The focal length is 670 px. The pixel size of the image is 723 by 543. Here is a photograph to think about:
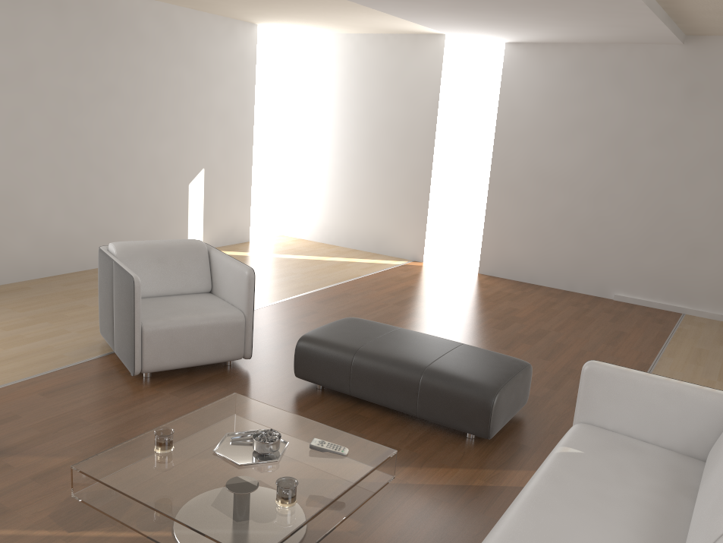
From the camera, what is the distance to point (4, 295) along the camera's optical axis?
5.52 meters

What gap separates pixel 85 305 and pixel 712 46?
5.94m

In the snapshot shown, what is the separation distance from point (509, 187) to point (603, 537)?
18.1ft

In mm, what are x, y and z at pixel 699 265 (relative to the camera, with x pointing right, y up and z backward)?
(3254, 58, -6474)

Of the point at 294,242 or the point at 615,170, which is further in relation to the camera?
the point at 294,242

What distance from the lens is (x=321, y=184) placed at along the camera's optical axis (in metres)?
8.64

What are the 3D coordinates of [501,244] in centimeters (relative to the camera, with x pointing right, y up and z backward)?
(156, 30, -749)

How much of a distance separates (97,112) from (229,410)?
169 inches

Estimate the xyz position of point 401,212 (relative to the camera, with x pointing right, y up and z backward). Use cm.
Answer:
(48, 71, -809)

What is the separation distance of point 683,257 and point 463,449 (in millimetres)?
4144

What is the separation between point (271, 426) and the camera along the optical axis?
2.94 meters

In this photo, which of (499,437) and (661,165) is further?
(661,165)

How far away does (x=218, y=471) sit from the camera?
2.54m

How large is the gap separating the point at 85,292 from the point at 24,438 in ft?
8.82

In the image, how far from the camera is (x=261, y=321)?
17.5 ft

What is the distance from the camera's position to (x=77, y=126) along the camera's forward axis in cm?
614

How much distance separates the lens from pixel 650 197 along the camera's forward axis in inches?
260

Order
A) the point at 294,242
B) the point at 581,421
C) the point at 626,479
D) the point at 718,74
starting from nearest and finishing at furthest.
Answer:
the point at 626,479 < the point at 581,421 < the point at 718,74 < the point at 294,242

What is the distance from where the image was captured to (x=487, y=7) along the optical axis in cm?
512

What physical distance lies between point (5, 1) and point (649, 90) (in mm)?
5728

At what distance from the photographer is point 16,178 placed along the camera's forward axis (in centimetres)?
573

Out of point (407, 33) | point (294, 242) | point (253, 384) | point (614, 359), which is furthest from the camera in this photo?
point (294, 242)
